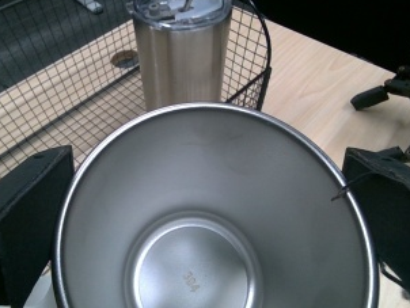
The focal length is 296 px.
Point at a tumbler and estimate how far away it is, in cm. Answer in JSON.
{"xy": [182, 44], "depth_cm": 24.0}
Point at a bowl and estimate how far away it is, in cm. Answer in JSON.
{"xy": [213, 212], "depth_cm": 12.2}
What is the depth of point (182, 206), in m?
0.121
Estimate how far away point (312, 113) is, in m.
0.410
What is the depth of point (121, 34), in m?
0.538
